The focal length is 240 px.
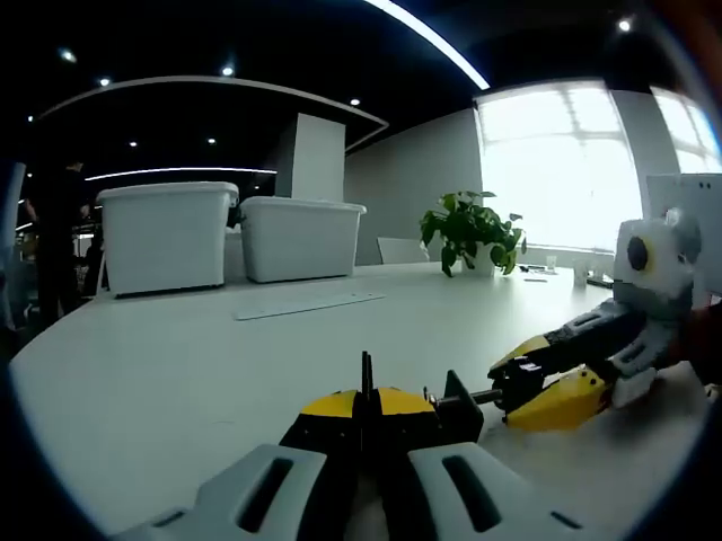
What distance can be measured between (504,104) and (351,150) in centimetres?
296.9

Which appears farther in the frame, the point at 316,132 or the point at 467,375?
the point at 316,132

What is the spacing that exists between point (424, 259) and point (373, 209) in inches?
92.69

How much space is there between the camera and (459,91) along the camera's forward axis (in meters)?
2.180

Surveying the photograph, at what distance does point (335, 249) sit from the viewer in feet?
2.500

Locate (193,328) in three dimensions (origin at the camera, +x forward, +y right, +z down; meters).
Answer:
(0.262, -0.246, 0.076)

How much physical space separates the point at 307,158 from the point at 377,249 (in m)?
1.776

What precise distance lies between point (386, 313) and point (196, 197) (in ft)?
1.713

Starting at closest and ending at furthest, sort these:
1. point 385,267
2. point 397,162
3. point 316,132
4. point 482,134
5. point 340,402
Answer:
1. point 340,402
2. point 385,267
3. point 482,134
4. point 316,132
5. point 397,162

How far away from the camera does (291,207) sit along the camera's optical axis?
2.077 feet

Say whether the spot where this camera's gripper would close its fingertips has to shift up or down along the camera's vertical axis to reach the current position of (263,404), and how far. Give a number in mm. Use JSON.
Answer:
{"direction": "down", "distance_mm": 41}

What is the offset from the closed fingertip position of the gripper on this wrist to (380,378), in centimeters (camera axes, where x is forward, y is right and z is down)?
(6.0, 1.3, 3.5)

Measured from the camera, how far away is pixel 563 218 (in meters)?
1.628

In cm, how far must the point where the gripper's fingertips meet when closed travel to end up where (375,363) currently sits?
9.4

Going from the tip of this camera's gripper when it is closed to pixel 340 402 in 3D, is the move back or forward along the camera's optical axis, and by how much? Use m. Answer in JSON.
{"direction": "back", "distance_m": 0.034}

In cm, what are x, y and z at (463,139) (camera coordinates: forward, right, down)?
(236.1, 114.1, -163.4)

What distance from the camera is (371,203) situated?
149.58 inches

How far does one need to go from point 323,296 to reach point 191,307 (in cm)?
27.7

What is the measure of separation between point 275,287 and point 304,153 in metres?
2.667

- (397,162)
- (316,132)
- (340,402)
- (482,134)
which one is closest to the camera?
(340,402)

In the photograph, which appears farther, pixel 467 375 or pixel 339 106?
pixel 339 106

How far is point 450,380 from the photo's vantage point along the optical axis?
11.6cm

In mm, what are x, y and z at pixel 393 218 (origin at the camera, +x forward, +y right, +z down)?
(3425, 365, -836)

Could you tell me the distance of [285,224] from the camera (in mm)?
639

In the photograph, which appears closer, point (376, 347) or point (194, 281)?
point (376, 347)

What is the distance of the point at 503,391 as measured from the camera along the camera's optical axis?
0.107 meters

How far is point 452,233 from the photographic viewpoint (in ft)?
2.597
